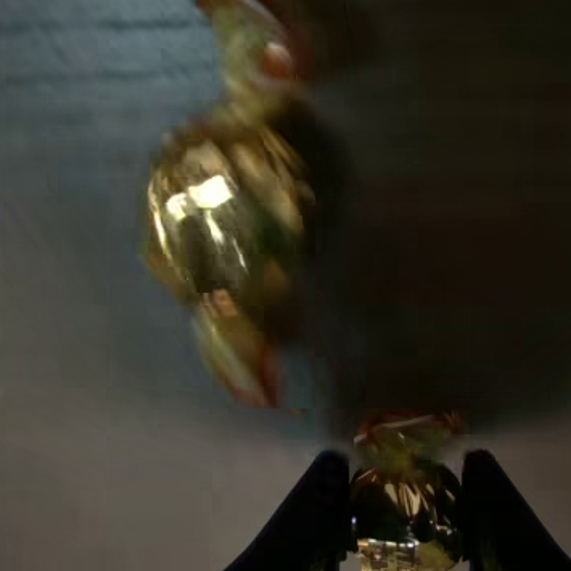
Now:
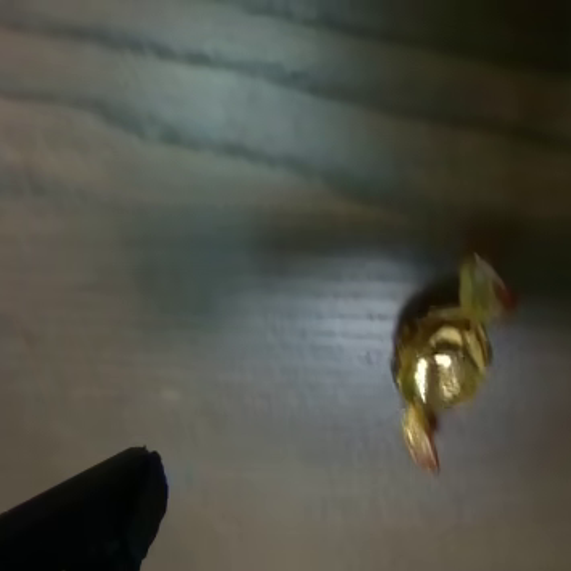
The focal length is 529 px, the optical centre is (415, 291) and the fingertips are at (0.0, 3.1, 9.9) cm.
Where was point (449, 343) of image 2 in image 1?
[212, 175]
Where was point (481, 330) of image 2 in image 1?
[274, 137]
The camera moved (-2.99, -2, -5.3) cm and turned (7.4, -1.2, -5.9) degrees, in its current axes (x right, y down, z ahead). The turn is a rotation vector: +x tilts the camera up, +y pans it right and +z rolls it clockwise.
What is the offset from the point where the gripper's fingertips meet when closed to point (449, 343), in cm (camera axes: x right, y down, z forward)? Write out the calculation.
In image 1: (212, 175)
Lens distortion: small
Corrected for the turn = (212, 175) rotated by (-7.4, 1.2, 5.9) degrees = (238, 227)
Parallax in x = 238 − 449 = -211 px
Pixels from centre = 238 − 415 = -177 px
Depth = (focal length × move right − pixels from centre × move ahead) ÷ parallax = (529 × (-2.99) − (-177) × (-5.3)) ÷ (-211) = (-1581.71 − 938.1) ÷ (-211) = -2519.81 ÷ (-211) = 11.9 cm
Right of the camera = (x − centre x) × depth ÷ focal length = (449 − 415) × 11.9 ÷ 529 = 0.8 cm
Down from the camera = (y − centre y) × depth ÷ focal length = (343 − 291) × 11.9 ÷ 529 = 1.2 cm
Offset = (right, down, depth) − fingertips = (0.8, 1.2, 11.9) − (0.0, 3.1, 9.9) = (0.8, -1.9, 2.0) cm
Would the fingertips close on that exact spot? no
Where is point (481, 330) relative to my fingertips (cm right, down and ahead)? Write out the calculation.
In image 1: (274, 137)
Lens distortion: small
Corrected for the turn = (274, 137) rotated by (-7.4, 1.2, 5.9) degrees = (302, 197)
Parallax in x = 302 − 481 = -179 px
Pixels from centre = 302 − 415 = -113 px
Depth = (focal length × move right − pixels from centre × move ahead) ÷ parallax = (529 × (-2.99) − (-113) × (-5.3)) ÷ (-179) = (-1581.71 − 598.9) ÷ (-179) = -2180.61 ÷ (-179) = 12.2 cm
Right of the camera = (x − centre x) × depth ÷ focal length = (481 − 415) × 12.2 ÷ 529 = 1.5 cm
Down from the camera = (y − centre y) × depth ÷ focal length = (330 − 291) × 12.2 ÷ 529 = 0.9 cm
Offset = (right, down, depth) − fingertips = (1.5, 0.9, 12.2) − (0.0, 3.1, 9.9) = (1.5, -2.2, 2.3) cm
Would the fingertips close on that exact spot? no
